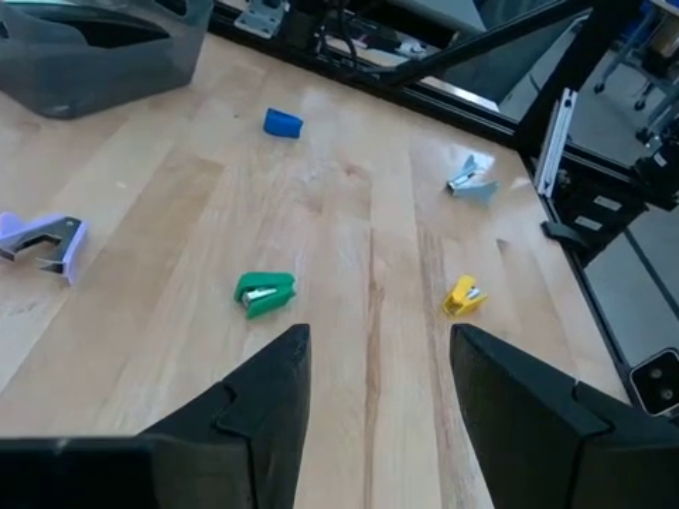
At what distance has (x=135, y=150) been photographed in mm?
378

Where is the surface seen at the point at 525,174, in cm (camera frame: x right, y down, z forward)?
(25.5, -11.0, 62.9)

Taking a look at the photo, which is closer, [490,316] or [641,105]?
[490,316]

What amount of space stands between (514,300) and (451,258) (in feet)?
0.220

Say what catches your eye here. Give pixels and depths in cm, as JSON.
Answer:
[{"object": "lilac remover", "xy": [41, 241], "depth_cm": 27.0}, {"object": "green stapler", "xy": [265, 291], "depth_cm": 30.1}, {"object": "pale remover", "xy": [471, 176], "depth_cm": 52.7}, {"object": "blue stapler", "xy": [285, 122], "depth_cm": 46.8}, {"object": "grey bin", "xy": [81, 58], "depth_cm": 35.5}]

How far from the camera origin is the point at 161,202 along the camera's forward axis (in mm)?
345

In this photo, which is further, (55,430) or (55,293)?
(55,293)

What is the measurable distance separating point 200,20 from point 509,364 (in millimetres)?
475

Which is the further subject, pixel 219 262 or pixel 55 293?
pixel 219 262

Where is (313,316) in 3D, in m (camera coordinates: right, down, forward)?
(-0.018, 0.043, 0.318)

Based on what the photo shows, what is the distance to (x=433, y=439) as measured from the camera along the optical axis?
281mm

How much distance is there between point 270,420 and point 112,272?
0.842 feet

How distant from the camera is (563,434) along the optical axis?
62 millimetres

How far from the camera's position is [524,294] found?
0.425 m

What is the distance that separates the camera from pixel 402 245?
41.4cm

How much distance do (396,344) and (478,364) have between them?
0.791 ft

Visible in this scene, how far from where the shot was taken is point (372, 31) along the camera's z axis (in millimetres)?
795

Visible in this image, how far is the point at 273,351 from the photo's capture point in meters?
0.088
